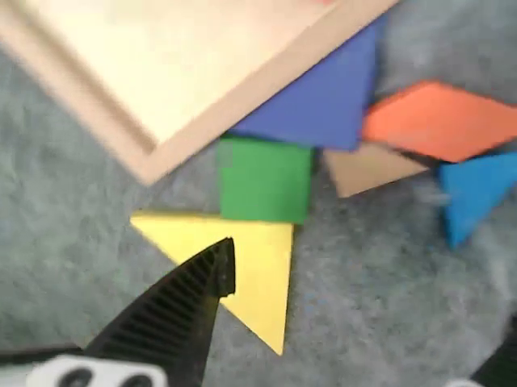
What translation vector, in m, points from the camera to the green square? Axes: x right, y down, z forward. 0.000, -0.006, 0.148
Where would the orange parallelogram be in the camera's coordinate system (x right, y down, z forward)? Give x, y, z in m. 0.066, -0.027, 0.138
